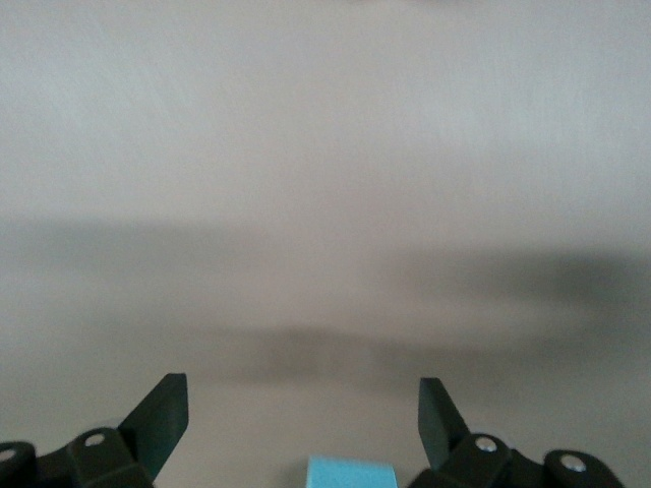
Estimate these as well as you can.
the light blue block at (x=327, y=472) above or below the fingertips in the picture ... below
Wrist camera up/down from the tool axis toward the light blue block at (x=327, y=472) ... down
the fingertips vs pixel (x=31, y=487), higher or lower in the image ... higher
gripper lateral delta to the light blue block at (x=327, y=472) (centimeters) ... right 1
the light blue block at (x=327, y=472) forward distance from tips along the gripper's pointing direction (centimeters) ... 10
